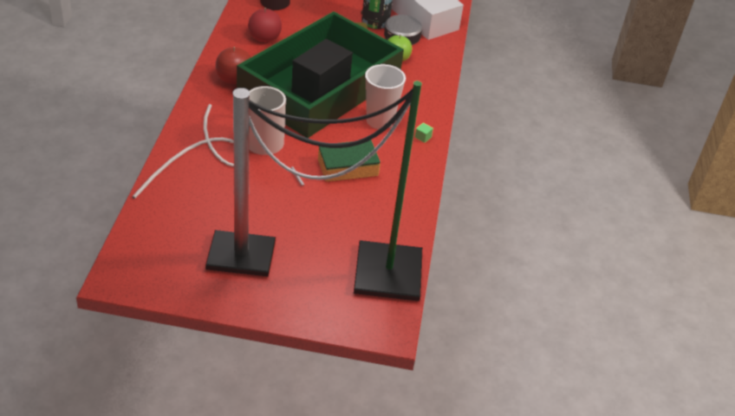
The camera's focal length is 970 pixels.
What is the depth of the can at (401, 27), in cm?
217.6
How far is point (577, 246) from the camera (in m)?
2.958
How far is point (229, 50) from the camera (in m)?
2.016
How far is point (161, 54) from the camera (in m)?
3.481
